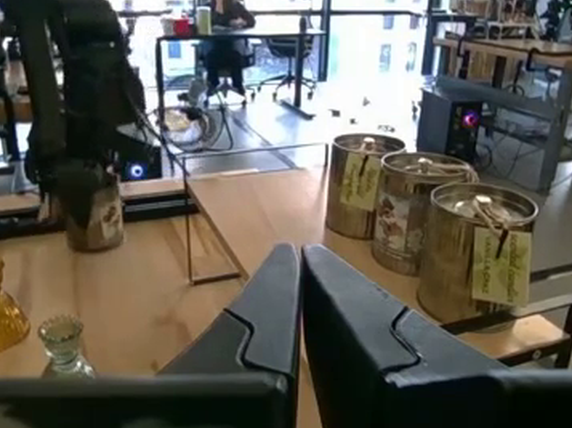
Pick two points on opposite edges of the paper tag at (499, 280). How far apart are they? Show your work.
Actual size: about 4.2 cm
Edges: (498, 302), (503, 242)
Apparent size = sqrt((503 - 498)^2 + (302 - 242)^2) = 60 px
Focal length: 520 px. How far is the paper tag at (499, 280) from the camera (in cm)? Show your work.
Distance = focal length * actual size / apparent size = 520 * 4.2 / 60 = 36.4 cm
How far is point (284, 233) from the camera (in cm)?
53.3
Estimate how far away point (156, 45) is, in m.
3.920
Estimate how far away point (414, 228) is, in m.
0.443
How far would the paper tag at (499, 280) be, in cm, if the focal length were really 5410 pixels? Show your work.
Distance = focal length * actual size / apparent size = 5410 * 4.2 / 60 = 378.7 cm
